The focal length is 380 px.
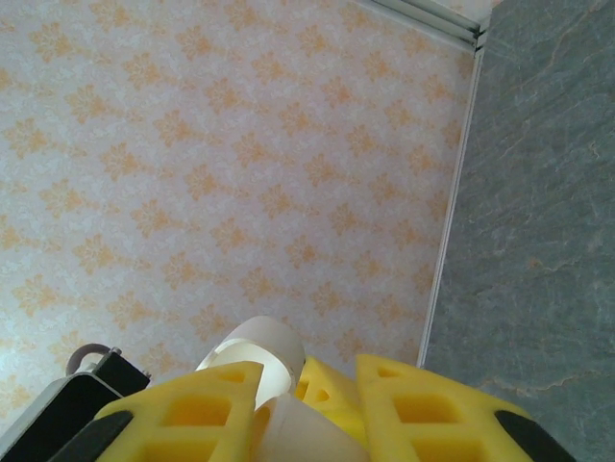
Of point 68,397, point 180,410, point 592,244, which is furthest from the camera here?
point 592,244

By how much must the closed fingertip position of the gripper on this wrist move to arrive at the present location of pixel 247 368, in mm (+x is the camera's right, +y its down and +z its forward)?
(-14, -5, -12)

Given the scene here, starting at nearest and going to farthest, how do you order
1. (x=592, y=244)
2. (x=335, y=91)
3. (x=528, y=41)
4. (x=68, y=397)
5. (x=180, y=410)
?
(x=180, y=410) → (x=68, y=397) → (x=592, y=244) → (x=528, y=41) → (x=335, y=91)

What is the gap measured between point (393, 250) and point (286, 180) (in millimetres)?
234

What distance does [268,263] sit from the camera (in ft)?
2.051

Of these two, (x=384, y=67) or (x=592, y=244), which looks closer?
(x=592, y=244)

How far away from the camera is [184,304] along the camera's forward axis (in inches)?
23.15

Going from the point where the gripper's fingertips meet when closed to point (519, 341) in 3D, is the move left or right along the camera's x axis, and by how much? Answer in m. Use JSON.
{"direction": "right", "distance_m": 0.248}

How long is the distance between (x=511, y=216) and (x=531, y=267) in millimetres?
80

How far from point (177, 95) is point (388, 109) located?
36.7cm

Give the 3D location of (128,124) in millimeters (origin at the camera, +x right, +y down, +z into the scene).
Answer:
(-278, -156, 566)

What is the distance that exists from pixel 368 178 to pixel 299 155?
133 mm

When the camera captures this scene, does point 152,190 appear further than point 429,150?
No

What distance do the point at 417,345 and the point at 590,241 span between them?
15.15 inches

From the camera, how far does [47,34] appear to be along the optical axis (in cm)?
53.9

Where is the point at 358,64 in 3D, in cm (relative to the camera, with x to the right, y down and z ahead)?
(8.5, -29.2, 67.1)

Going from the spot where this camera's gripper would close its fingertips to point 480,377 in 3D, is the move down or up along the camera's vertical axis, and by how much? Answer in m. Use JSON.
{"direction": "down", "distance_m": 0.161}

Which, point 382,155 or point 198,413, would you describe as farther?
point 382,155

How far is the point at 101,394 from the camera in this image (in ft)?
0.475

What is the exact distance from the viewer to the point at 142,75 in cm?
57.2

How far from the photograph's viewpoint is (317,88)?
2.131ft

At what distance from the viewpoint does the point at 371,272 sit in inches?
26.67

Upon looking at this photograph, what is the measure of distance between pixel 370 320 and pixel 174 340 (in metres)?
0.333

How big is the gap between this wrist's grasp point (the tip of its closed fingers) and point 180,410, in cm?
3.4

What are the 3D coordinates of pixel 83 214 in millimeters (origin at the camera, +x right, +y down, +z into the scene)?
(-336, -20, 548)

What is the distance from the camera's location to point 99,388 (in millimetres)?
145

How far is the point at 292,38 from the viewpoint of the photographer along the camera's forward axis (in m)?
0.637
